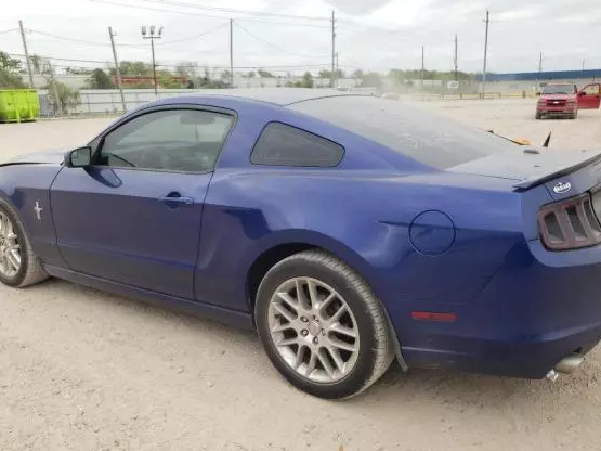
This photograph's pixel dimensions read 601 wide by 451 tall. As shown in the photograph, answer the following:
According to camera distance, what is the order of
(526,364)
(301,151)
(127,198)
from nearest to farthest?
1. (526,364)
2. (301,151)
3. (127,198)

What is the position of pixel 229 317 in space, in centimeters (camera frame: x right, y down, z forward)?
(-39, 50, 319)

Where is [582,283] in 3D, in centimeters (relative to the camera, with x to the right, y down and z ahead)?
(112, 23, 233)

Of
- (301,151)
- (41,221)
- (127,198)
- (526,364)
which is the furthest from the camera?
(41,221)

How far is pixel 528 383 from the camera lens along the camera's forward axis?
9.77 feet

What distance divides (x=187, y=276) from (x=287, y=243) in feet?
2.44

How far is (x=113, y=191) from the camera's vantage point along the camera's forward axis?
3.56 meters

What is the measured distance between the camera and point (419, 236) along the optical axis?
2.42m

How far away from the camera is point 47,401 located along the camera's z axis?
288 cm

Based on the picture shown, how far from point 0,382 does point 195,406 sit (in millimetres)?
1093

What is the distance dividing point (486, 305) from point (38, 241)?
10.4 feet

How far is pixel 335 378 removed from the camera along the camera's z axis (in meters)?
2.77

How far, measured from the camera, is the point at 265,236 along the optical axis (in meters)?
2.86

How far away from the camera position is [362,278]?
2.61 m

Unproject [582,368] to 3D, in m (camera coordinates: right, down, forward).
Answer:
(1.48, 0.75, 3.09)

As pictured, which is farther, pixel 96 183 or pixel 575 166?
pixel 96 183

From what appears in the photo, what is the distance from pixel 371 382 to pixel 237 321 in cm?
85

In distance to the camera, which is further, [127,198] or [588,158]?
[127,198]

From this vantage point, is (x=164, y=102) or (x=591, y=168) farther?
(x=164, y=102)

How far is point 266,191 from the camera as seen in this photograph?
2885mm

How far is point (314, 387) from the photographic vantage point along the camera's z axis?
2839mm

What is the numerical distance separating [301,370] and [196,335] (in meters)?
0.97

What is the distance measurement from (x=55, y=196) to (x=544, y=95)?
25.4 meters
